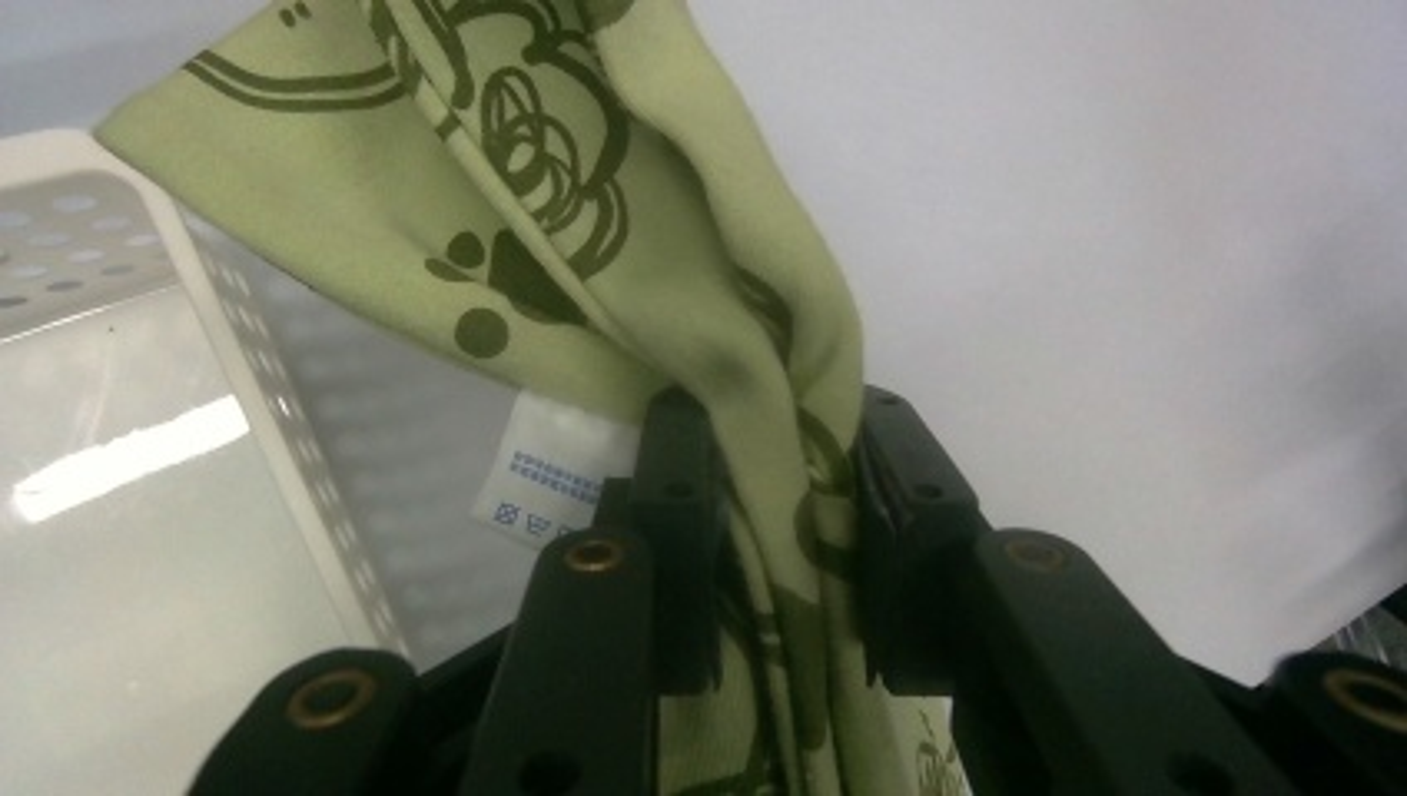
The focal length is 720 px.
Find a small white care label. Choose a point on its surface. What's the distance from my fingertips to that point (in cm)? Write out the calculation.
Where the fingertips would meet: at (769, 439), depth ~ 11.2 cm
Small white care label: at (549, 482), depth ~ 11.9 cm
Forward = object depth - fingertip depth = 11.9 - 11.2 = 0.7 cm
Right of the fingertips ~ -3.6 cm
Down from the fingertips ~ 0.8 cm
Total distance = sqrt(forward**2 + right**2 + down**2) = sqrt(0.7**2 + (-3.6)**2 + 0.8**2) = 3.8 cm
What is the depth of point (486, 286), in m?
0.109
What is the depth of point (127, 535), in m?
0.221
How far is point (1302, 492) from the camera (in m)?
0.373
